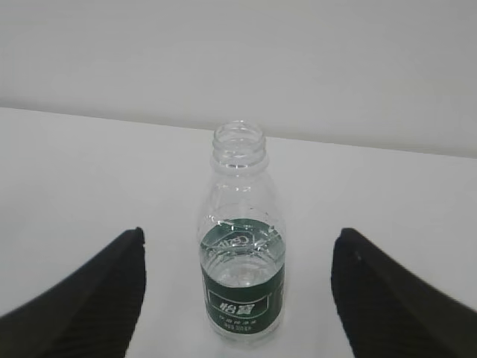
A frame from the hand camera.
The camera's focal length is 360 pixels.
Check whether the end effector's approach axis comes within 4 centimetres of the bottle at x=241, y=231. no
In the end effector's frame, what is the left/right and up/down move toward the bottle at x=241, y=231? right 0.004 metres, down 0.057 metres
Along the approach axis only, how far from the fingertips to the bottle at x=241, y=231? 0.088 metres
